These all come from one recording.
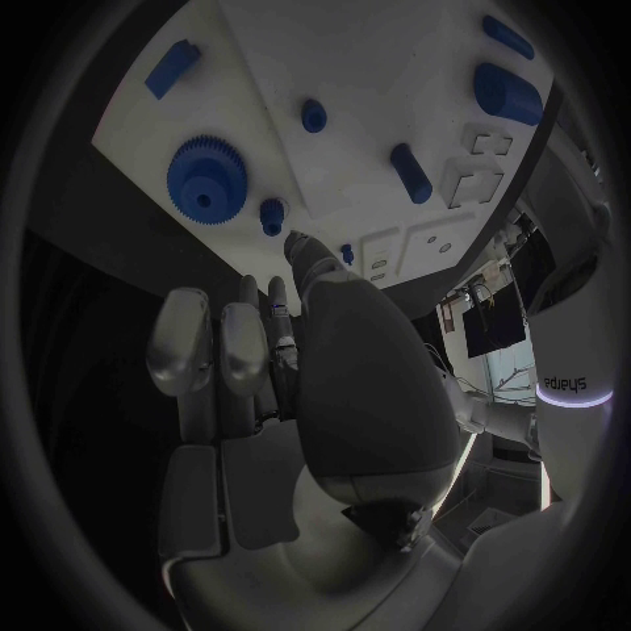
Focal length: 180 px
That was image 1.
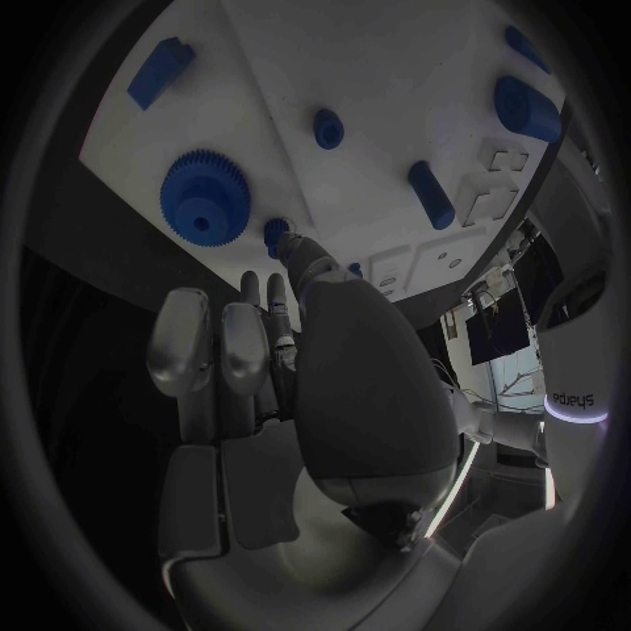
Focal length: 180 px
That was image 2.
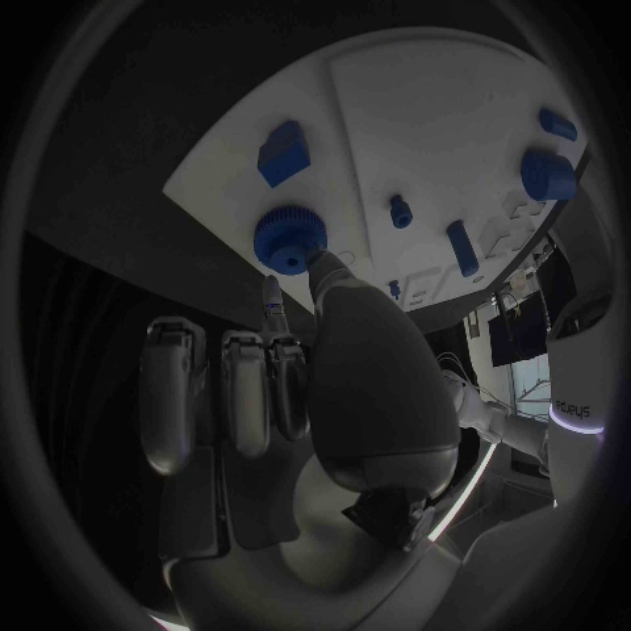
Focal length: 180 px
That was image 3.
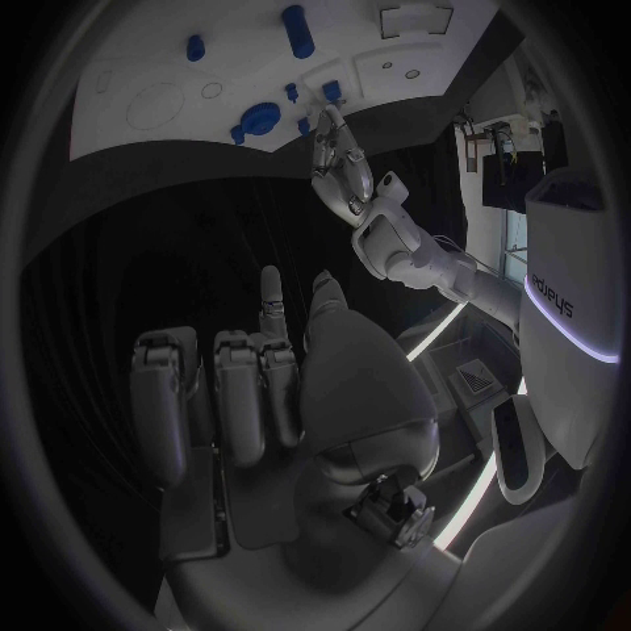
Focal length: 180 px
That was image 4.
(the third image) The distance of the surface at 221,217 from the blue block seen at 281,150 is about 75 mm.
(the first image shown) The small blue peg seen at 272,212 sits 136 mm from the camera.
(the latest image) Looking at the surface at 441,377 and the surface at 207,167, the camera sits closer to the surface at 207,167.
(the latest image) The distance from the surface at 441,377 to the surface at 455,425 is 612 mm.
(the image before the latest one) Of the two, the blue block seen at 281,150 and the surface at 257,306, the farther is the surface at 257,306.
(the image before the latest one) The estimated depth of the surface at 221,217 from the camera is 113 mm.
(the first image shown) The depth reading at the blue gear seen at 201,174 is 87 mm.
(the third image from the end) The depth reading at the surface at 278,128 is 67 mm.
